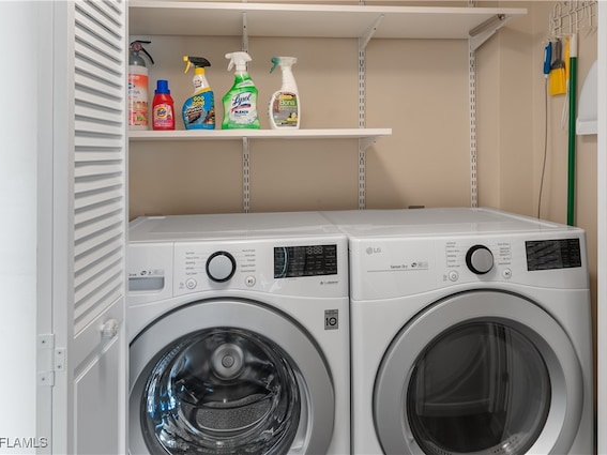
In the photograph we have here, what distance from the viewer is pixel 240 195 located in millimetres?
2299

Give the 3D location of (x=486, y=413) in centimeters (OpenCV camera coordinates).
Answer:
(55, 56, 165)

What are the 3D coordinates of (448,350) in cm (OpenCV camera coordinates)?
(42, 35, 159)

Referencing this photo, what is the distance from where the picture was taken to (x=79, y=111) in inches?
41.7

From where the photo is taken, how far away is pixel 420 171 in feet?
7.79

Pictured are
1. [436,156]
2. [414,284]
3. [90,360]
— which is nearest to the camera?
[90,360]

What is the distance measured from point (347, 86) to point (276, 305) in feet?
3.87

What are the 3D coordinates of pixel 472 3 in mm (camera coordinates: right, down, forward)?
(716, -947, 2336)

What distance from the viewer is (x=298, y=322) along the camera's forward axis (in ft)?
4.92

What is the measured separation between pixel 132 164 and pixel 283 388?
1.16 meters

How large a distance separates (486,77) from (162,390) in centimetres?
176

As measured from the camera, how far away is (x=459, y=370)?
1616 mm

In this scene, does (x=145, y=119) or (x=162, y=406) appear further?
(x=145, y=119)

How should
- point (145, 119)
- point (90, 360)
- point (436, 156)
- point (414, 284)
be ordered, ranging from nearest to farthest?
point (90, 360), point (414, 284), point (145, 119), point (436, 156)

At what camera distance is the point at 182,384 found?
1.59 m

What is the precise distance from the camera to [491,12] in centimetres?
202

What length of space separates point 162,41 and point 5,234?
4.97 ft

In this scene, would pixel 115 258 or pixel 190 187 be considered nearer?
pixel 115 258

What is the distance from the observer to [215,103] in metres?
2.25

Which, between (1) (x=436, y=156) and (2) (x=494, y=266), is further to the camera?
(1) (x=436, y=156)

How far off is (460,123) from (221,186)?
3.48 ft

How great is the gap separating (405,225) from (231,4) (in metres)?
0.97

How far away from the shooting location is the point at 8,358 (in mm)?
932
